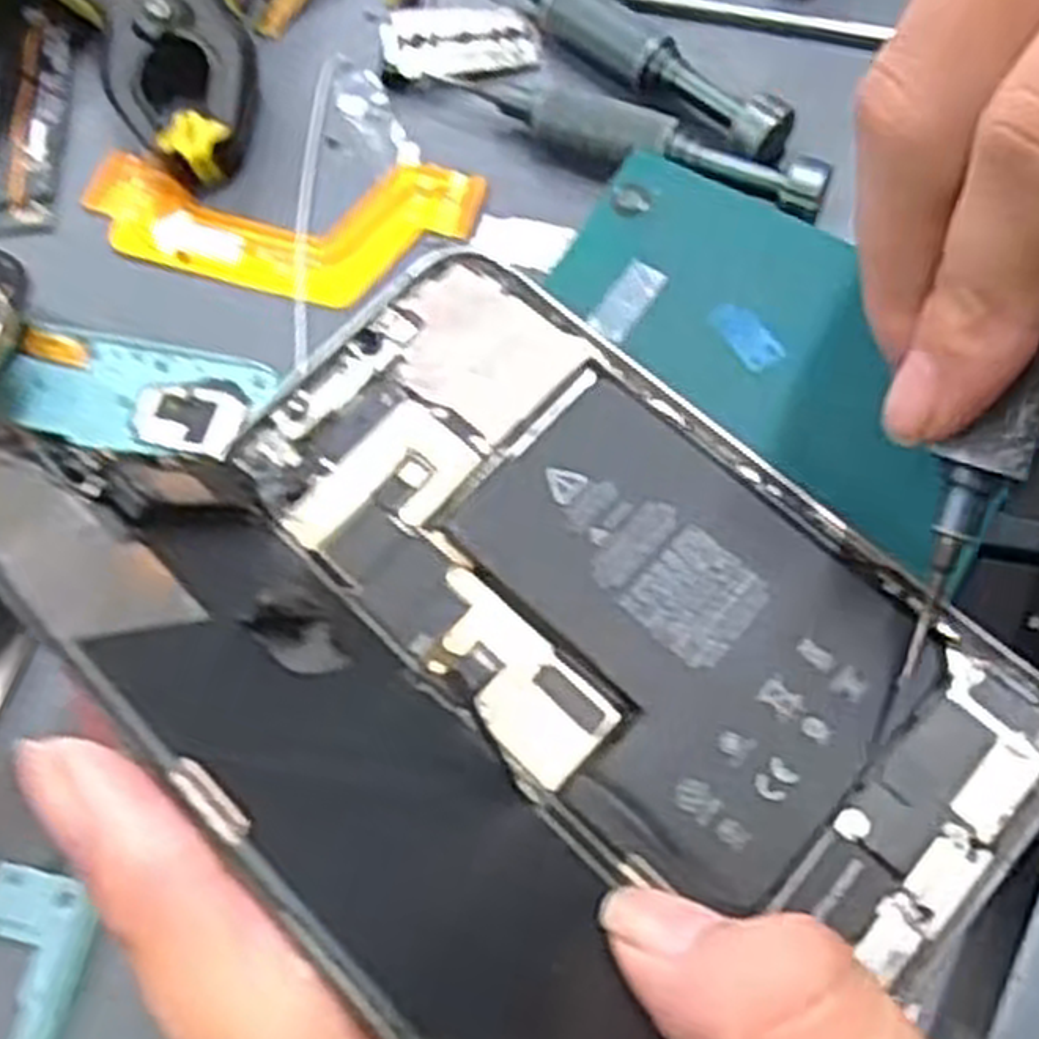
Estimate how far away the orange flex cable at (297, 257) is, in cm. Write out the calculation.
Endpoints: (80, 201), (481, 215)
Actual span ~ 9.9 cm
Apparent span = sqrt((481 - 80)**2 + (215 - 201)**2) = 401 px
Focal length ~ 1230 px
Depth = focal length * actual span / apparent span = 1230 * 9.9 / 401 = 30.4 cm
